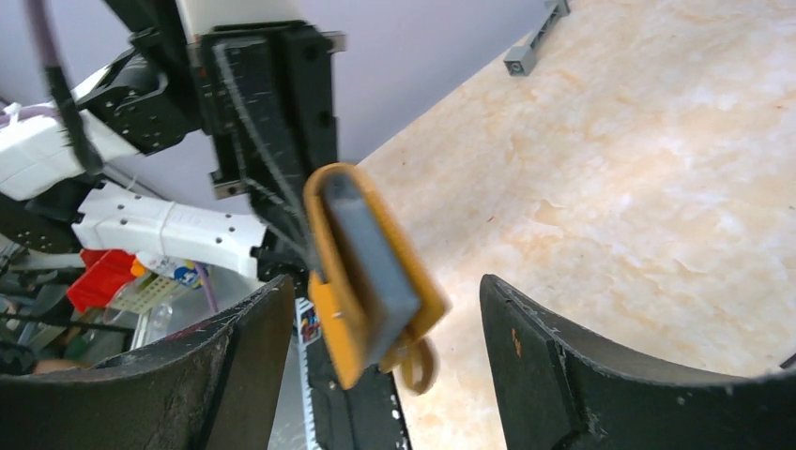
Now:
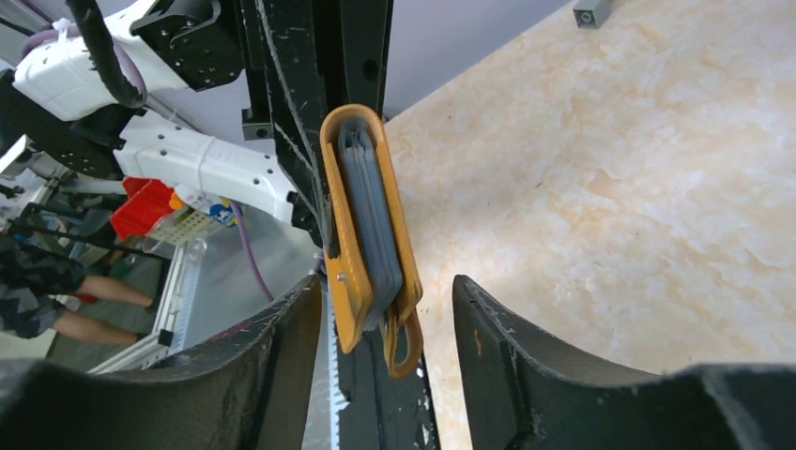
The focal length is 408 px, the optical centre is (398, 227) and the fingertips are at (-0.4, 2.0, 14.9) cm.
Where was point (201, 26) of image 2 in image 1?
[148, 96]
